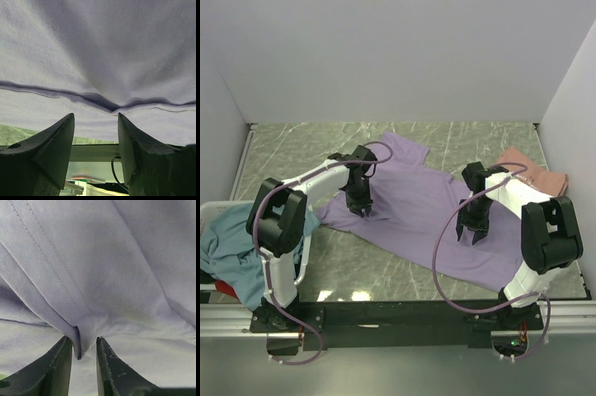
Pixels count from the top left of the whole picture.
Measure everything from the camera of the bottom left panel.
Operator: Advance the TCP 6 centimeters along its approach direction: would it remain short of the lavender cloth near 142,239? (Y/N)
Robot: N
Operator: Need the left-right offset of the lavender cloth near 142,239 wrt the fingertips. Report lengths in cm.
Robot: right by 3.3
